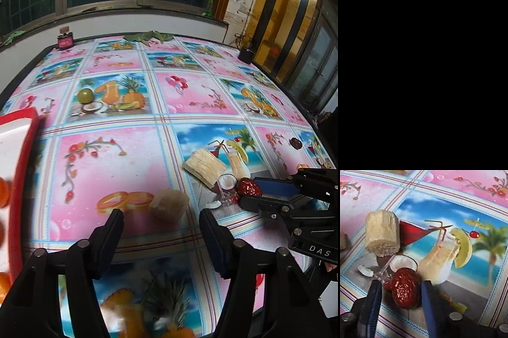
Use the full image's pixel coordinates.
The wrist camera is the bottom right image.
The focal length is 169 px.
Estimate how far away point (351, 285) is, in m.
0.147
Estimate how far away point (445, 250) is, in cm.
14.9
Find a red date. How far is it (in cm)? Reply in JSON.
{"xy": [405, 290], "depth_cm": 11.7}
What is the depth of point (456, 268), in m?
0.138
